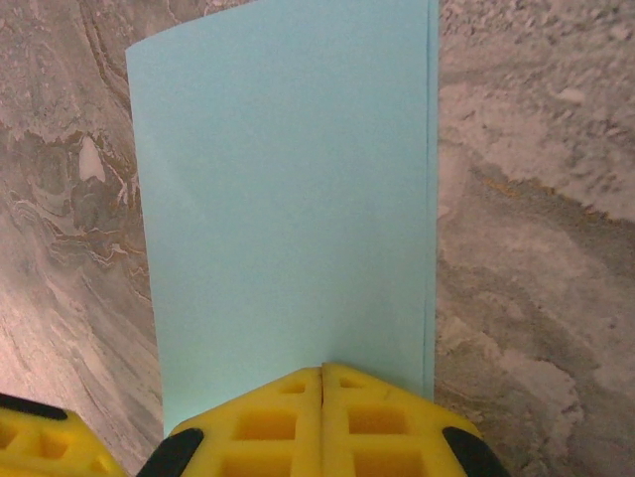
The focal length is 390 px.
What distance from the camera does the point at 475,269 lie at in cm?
7.1

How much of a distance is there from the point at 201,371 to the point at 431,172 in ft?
0.320

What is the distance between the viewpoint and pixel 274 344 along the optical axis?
10.5 cm

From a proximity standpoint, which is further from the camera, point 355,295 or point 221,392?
point 221,392

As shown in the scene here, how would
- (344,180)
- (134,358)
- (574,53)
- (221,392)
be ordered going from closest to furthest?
(574,53) → (344,180) → (221,392) → (134,358)

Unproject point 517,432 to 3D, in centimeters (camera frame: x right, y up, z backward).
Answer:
(3.6, -3.6, -7.0)

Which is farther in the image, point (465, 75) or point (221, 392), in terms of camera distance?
point (221, 392)

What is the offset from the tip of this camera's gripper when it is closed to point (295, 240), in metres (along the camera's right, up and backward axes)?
(-0.007, 0.035, -0.002)

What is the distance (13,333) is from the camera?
0.810ft

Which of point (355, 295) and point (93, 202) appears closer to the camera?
point (355, 295)

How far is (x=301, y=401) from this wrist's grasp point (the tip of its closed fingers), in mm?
22

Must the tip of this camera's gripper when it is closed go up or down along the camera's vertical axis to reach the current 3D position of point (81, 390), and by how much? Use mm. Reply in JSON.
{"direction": "down", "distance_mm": 40}

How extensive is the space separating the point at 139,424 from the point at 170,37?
0.484ft

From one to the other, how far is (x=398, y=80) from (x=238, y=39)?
4.7 centimetres

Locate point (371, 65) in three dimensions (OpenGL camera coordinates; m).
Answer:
(0.011, 0.035, -0.077)

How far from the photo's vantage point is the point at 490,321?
0.071 m

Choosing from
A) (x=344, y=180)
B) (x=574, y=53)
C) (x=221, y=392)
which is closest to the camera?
(x=574, y=53)

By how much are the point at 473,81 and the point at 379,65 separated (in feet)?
0.062

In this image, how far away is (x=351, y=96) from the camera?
0.081 metres

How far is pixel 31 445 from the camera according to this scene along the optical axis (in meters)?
0.108

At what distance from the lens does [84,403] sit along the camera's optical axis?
0.192m

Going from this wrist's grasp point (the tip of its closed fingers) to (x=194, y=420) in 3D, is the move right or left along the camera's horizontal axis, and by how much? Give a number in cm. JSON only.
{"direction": "left", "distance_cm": 2.3}

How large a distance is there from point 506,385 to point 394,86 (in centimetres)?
6.0

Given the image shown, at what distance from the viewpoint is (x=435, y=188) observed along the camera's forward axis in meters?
0.073

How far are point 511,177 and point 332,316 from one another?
49 millimetres

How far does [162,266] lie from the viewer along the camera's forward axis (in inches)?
5.20

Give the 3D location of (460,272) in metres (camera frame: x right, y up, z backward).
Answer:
(0.027, -0.006, -0.073)
